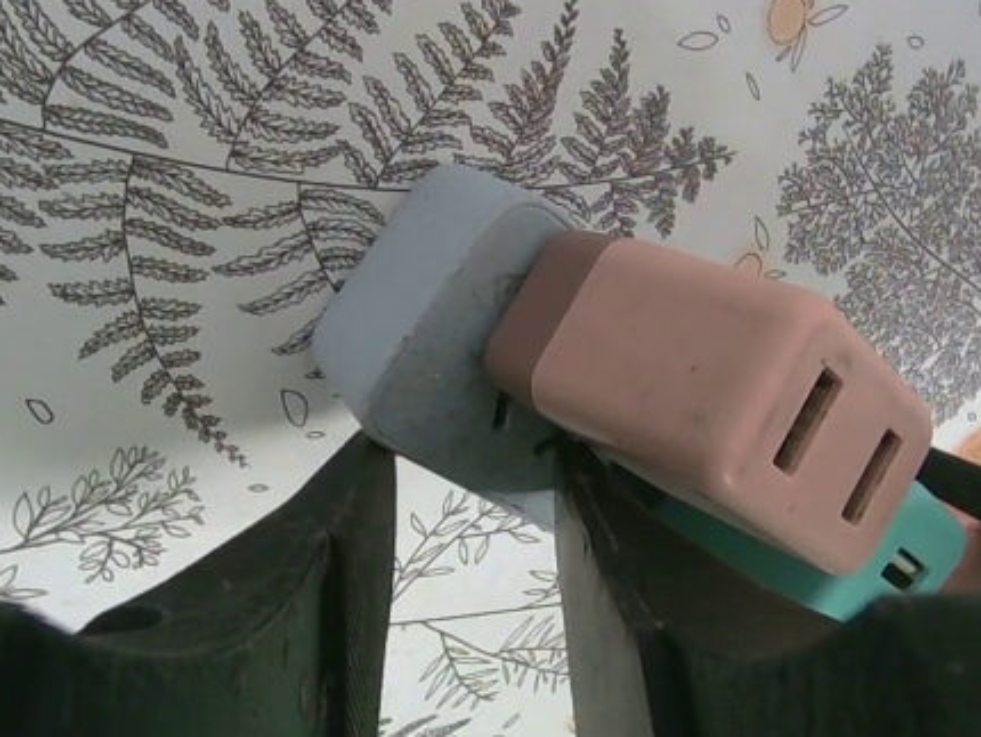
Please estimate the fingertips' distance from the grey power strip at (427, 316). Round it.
The gap is 3 cm.
